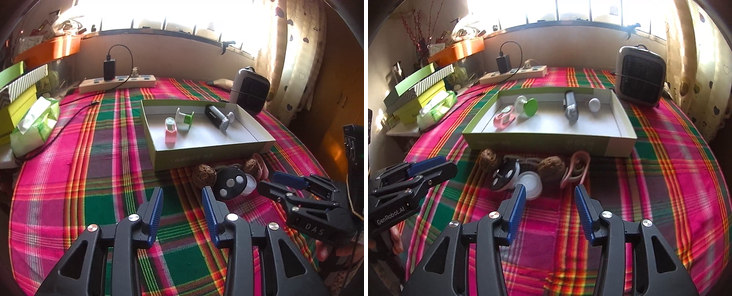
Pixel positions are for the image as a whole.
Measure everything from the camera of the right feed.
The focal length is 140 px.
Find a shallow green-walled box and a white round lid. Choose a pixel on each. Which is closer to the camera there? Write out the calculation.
Shallow green-walled box: pixel (550, 142), depth ~ 16.8 cm
White round lid: pixel (530, 182), depth ~ 14.1 cm
Depths: 14.1 < 16.8
Closer: white round lid
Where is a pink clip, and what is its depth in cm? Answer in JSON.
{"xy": [576, 169], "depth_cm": 15.2}
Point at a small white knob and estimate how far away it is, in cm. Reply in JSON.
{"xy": [594, 105], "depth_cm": 23.2}
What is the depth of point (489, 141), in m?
0.182
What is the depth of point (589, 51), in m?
0.469
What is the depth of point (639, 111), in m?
0.249
